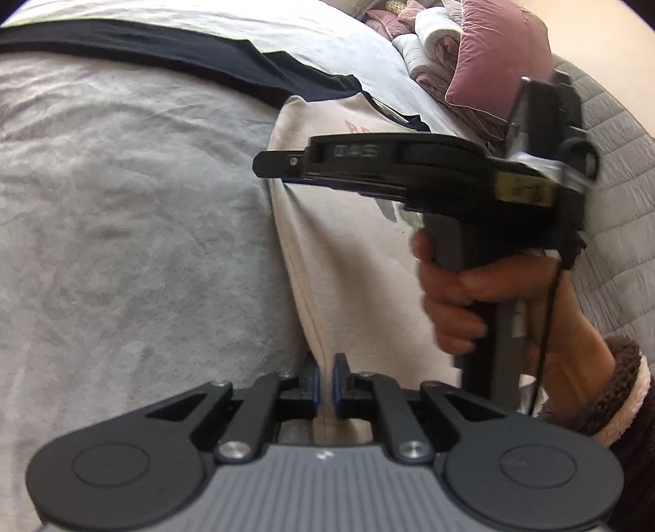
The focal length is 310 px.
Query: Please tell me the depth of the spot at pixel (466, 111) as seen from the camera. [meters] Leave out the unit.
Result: 0.853
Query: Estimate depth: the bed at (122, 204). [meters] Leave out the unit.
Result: 0.135
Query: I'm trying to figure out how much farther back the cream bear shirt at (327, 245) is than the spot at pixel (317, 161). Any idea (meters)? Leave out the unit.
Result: 0.068
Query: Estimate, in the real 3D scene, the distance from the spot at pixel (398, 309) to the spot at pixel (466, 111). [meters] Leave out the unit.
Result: 0.995
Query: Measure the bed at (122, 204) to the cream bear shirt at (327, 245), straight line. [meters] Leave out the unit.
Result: 0.134
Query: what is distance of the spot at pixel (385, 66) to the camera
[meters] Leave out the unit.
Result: 0.659
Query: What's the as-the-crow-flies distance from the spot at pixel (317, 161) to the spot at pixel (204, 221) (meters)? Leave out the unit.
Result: 0.073
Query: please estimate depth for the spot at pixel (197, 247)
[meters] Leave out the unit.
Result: 0.154
